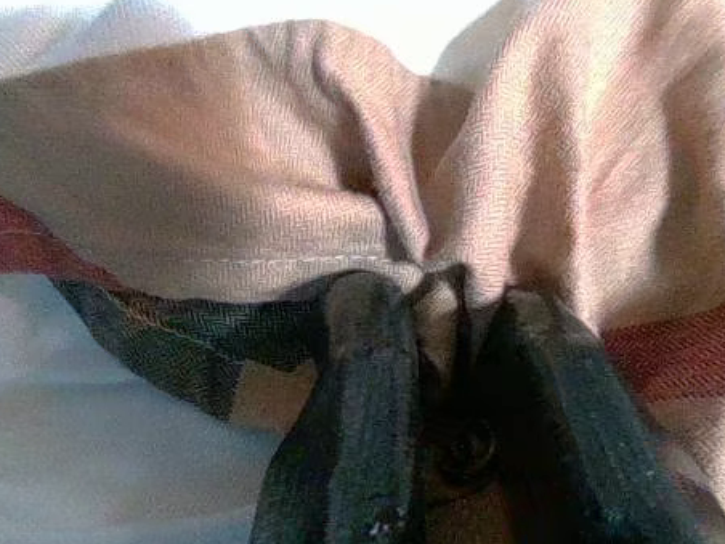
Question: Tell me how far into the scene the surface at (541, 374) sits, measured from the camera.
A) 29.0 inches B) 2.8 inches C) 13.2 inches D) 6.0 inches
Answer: B) 2.8 inches

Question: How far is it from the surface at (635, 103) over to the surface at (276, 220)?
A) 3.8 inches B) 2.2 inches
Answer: B) 2.2 inches

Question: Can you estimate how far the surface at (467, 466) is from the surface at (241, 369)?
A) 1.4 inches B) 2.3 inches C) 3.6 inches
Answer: A) 1.4 inches

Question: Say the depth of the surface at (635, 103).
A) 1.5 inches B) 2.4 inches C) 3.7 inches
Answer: C) 3.7 inches

